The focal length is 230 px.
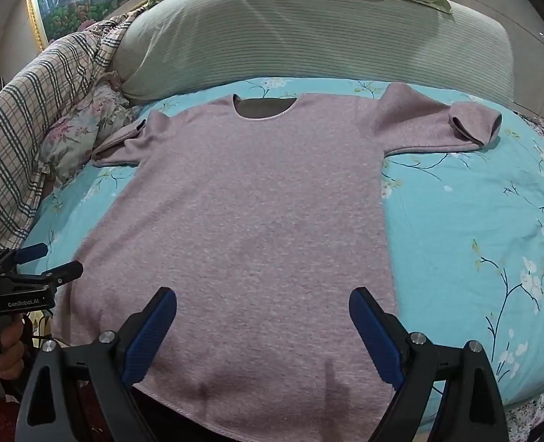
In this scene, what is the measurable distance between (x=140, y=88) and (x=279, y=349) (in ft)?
2.910

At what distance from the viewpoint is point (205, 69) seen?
0.567 meters

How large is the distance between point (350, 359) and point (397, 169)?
0.266 m

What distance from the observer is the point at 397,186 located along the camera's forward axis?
0.911 ft

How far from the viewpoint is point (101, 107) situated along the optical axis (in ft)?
1.867

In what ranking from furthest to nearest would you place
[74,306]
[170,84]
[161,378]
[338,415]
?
[170,84], [74,306], [161,378], [338,415]

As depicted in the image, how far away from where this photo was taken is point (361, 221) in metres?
0.239

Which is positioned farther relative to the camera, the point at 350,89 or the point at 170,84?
the point at 170,84

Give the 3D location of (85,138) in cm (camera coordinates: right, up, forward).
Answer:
(-61.3, 28.2, 54.9)

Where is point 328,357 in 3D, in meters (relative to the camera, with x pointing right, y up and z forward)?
(0.044, -0.102, 0.151)

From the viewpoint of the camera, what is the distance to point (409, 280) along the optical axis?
0.198m

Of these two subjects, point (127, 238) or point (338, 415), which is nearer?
point (338, 415)

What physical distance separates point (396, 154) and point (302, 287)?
26.2 centimetres

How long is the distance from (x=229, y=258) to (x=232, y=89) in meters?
0.526

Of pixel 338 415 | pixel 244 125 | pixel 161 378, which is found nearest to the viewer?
pixel 338 415

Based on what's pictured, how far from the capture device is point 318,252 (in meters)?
0.225

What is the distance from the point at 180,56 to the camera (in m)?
0.537

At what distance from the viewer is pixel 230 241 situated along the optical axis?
0.833ft

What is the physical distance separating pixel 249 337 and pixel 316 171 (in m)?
0.233

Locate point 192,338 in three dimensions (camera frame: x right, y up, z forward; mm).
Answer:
(-70, -104, 179)

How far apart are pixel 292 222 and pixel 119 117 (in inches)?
30.03

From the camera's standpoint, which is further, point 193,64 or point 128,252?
point 193,64

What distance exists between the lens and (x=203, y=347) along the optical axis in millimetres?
172
